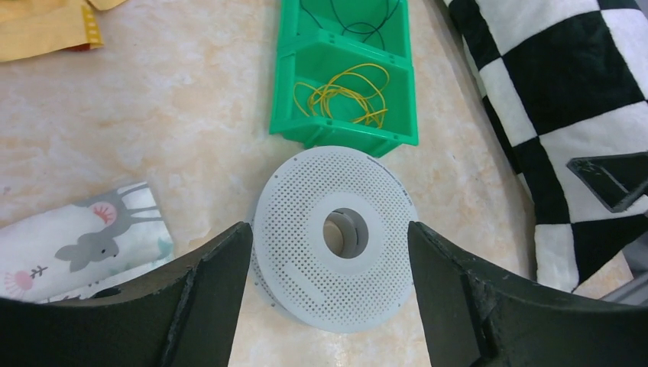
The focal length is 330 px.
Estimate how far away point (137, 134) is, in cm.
36.0
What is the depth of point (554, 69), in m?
0.500
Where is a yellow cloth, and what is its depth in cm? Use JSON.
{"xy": [46, 26], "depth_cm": 33.1}
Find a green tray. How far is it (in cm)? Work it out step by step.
Pixel: (318, 53)
Edge pixels: (275, 78), (413, 78)
Size in the image = 413 - 275 = 138 px
Real size ≈ 18.4 cm
Distance from the camera = focal length * real size / size in the image = 330 * 18.4 / 138 = 44.0 cm
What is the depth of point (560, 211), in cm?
51.1
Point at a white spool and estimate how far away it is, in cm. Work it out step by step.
Pixel: (343, 290)
Edge pixels: (325, 329), (339, 146)
Size in the image = sqrt((339 - 325)^2 + (329 - 146)^2) = 184 px
Real size ≈ 19.5 cm
Distance from the camera = focal length * real size / size in the image = 330 * 19.5 / 184 = 35.0 cm
